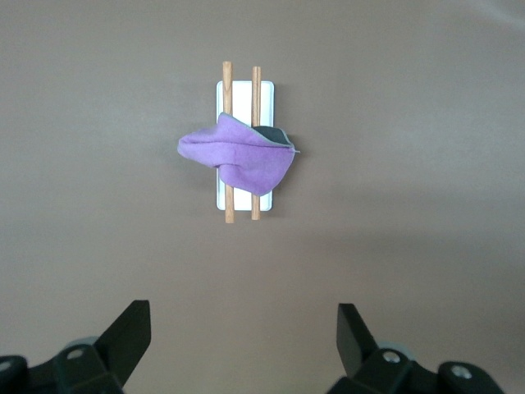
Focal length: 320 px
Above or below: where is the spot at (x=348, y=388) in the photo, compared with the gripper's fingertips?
below
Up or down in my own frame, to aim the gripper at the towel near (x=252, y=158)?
up
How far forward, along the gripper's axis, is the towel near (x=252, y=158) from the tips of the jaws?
around 13.1 inches
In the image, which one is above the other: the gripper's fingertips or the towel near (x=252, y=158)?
the towel near (x=252, y=158)
